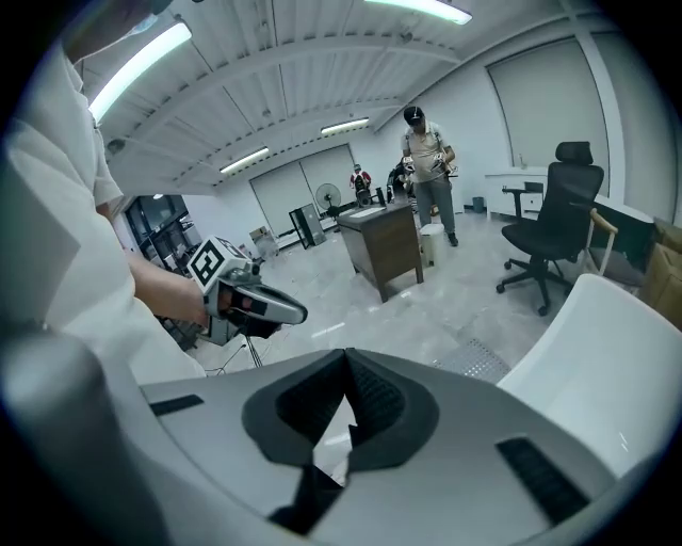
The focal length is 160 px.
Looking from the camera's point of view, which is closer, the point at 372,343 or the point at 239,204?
the point at 372,343

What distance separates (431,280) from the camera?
143.1 cm

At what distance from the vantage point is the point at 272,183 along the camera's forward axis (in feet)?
14.138

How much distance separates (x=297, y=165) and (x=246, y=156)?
1966 millimetres

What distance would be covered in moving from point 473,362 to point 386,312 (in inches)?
28.79

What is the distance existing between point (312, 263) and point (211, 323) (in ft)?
9.007

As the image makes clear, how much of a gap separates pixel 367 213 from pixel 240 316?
1.316m

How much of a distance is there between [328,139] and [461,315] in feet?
18.047

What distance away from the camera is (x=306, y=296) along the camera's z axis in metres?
1.958

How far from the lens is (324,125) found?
3080 millimetres

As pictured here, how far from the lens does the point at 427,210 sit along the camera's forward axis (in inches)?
70.32

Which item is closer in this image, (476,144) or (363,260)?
(363,260)

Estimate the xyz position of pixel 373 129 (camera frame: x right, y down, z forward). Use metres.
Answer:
(0.838, -4.461, 4.066)

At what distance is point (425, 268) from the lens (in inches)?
64.18

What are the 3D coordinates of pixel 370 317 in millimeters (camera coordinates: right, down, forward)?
(199, 377, 1325)

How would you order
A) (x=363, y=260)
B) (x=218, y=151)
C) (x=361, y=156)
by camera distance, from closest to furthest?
1. (x=363, y=260)
2. (x=218, y=151)
3. (x=361, y=156)

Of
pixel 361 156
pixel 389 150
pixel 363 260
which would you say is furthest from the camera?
pixel 361 156

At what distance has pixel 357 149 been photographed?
14.257 feet

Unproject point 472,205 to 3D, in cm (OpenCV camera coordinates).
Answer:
(241.9, -129.0, 252.6)

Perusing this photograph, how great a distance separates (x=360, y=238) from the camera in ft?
4.032

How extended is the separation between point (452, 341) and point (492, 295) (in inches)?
21.52

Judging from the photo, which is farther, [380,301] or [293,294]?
[293,294]

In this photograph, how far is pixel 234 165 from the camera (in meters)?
2.697
